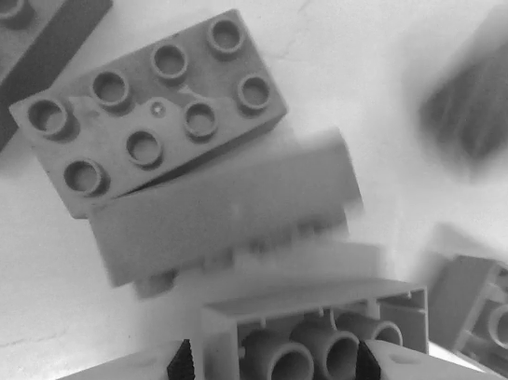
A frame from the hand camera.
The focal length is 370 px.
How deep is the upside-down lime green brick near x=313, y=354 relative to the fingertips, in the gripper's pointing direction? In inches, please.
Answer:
I'd say 0.2 in.
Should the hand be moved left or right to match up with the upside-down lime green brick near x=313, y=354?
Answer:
Should be right.
